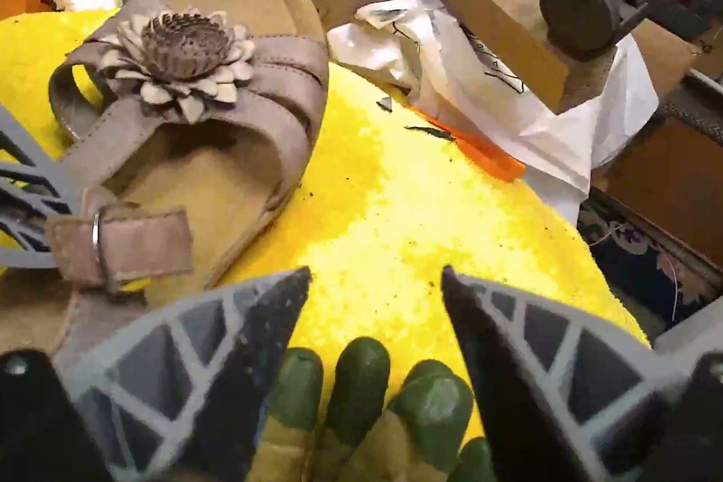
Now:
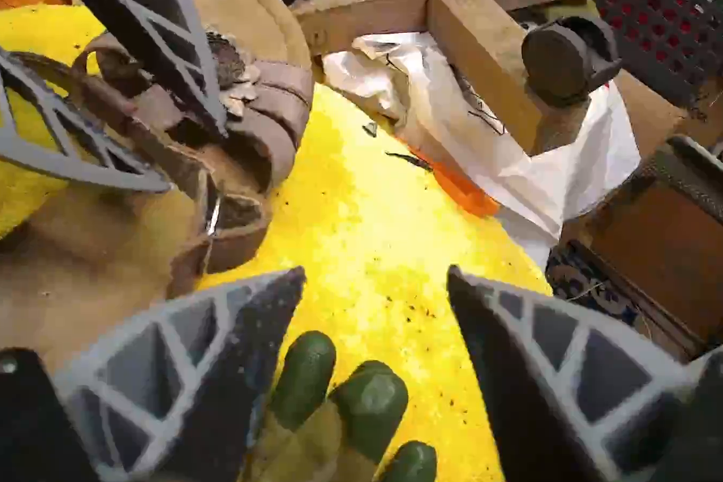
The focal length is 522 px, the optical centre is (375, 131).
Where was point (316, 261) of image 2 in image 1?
[349, 253]
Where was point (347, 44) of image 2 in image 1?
[351, 16]
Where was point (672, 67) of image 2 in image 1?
[682, 3]
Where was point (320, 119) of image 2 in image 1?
[334, 98]
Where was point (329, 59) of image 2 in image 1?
[333, 34]
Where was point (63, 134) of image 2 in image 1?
moved
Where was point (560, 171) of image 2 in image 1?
[583, 123]
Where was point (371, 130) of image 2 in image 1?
[386, 105]
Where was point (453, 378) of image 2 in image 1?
hidden
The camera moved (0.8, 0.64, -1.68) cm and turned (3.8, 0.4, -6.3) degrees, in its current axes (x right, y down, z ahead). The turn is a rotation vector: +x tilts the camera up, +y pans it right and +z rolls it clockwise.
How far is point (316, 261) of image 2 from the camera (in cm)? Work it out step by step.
Same point in image 1: (349, 253)
Lens distortion: small
Corrected for the turn = (349, 253) rotated by (-3.8, -0.4, 6.3) degrees = (329, 286)
Shift in y = 286 - 261 = 25 px
Pixels from centre = 286 - 131 = 155 px
Depth = (focal length * move down - pixels from centre * move ahead) / shift = (522 * 0.64 - 155 * (-1.68)) / 25 = (334.08 - (-260.4)) / 25 = 594.48 / 25 = 23.8 cm
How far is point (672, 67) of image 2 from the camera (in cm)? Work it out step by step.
Same point in image 1: (682, 3)
Lens distortion: too large to triangulate
Depth ~ 64.0 cm
